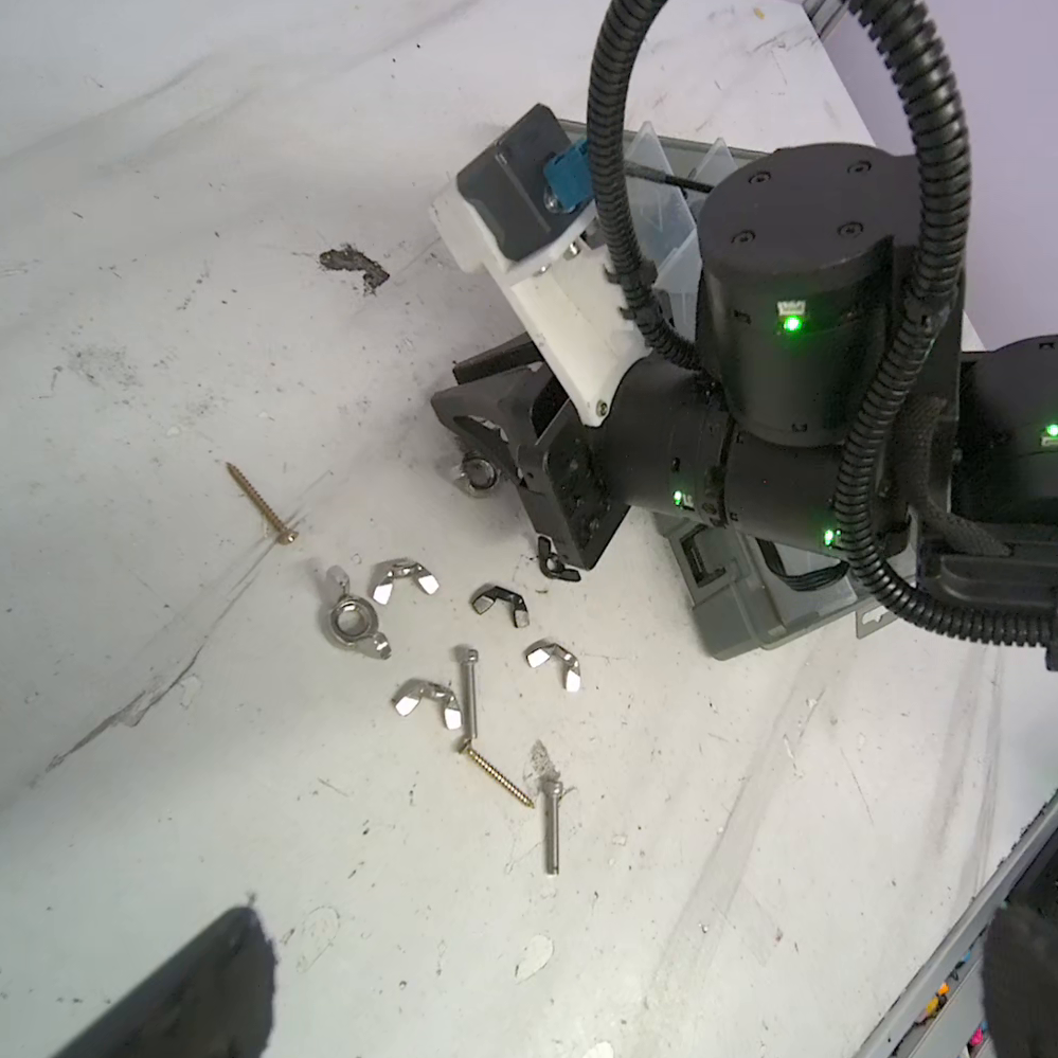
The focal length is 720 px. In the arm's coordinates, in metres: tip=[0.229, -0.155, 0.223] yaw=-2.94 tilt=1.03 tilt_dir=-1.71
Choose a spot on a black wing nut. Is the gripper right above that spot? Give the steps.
Black wing nut: pixel (505, 595)
Spot straight below the gripper: (340, 952)
Offset right in the image ≈ 0.047 m
Offset up in the image ≈ 0.135 m
Image right, in the arm's axes = (cos(yaw), sin(yaw)) = (cos(-2.94), sin(-2.94)) = (-0.980, -0.200)
Image up, in the arm's axes = (-sin(yaw), cos(yaw)) = (0.200, -0.980)
Move = offset right · image right + offset up · image up = 0.047 · (-0.980, -0.200) + 0.135 · (0.200, -0.980) = (-0.019, -0.142) m
New position = tip + move = (0.229, -0.155) + (-0.019, -0.142) = (0.210, -0.297) m
Length of the move = √((-0.019)² + (-0.142)²) = 0.143 m
Lined up (within 0.02 m)? 0.143 ≥ 0.02, so no
